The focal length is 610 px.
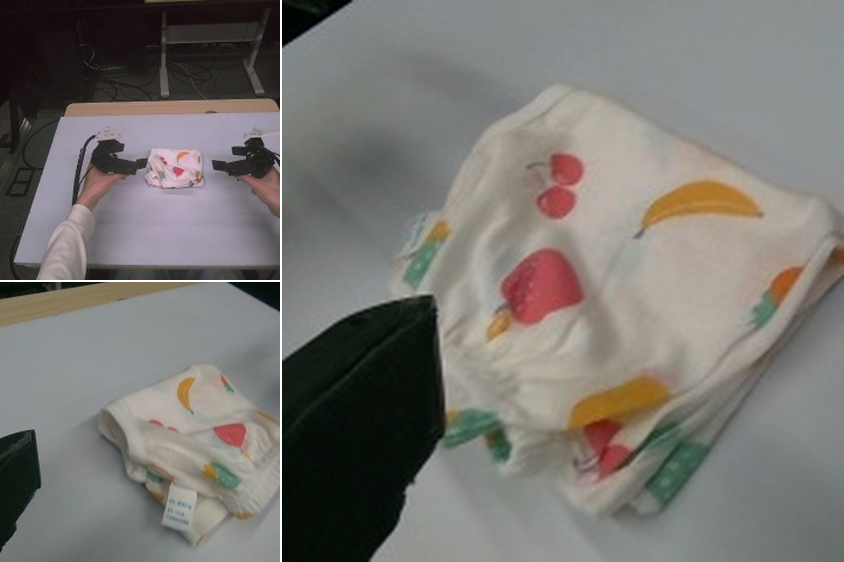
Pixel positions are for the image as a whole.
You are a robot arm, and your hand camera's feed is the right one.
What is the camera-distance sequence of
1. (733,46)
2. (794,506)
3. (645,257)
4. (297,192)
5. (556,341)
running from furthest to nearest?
(297,192)
(733,46)
(645,257)
(556,341)
(794,506)

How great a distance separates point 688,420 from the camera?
0.588 ft

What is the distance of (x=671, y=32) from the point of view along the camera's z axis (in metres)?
0.326

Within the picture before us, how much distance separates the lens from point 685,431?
0.584 ft

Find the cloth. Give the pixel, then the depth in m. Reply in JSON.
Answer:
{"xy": [626, 293], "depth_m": 0.212}

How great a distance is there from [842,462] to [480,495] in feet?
0.369

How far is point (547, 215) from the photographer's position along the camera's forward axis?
243 millimetres

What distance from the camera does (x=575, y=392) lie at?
17.9cm

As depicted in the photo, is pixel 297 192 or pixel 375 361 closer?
pixel 375 361

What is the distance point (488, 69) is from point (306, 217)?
132 millimetres

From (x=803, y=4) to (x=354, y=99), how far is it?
0.920ft

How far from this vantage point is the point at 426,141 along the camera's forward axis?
0.349m

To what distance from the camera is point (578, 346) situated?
19.3cm

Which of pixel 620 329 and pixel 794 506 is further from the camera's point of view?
pixel 620 329

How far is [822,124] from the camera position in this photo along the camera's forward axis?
9.40 inches

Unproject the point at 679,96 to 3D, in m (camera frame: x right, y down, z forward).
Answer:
(0.056, -0.089, 0.287)

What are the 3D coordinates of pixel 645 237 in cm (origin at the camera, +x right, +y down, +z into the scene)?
(3.1, -1.6, 22.4)

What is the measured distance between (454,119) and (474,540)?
0.771 ft
